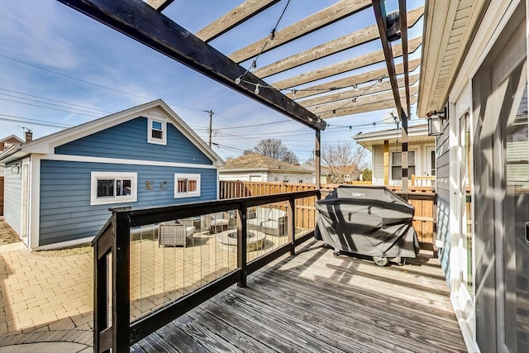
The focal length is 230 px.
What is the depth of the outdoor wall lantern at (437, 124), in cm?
311.1
